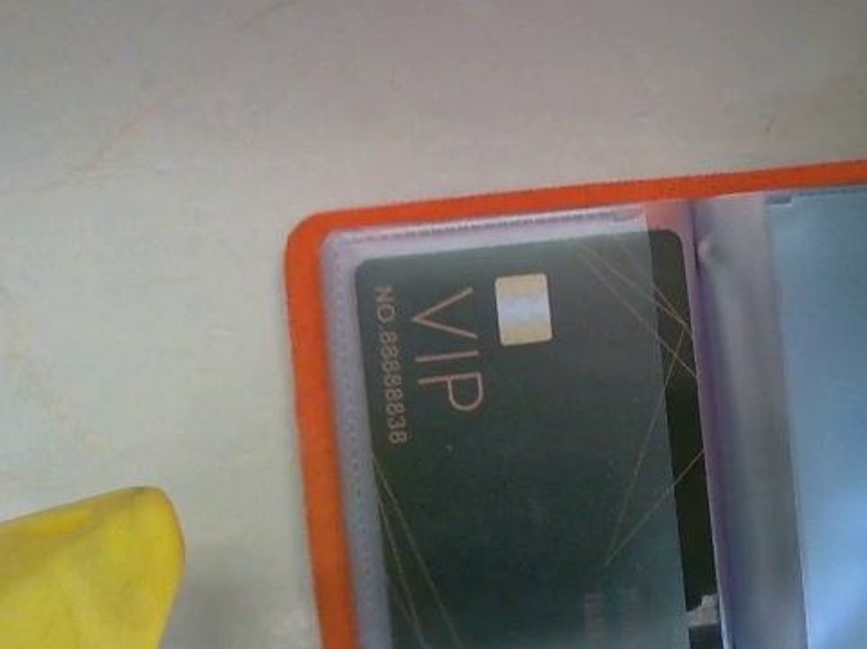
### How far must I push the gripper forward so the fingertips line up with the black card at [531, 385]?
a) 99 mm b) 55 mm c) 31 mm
c) 31 mm

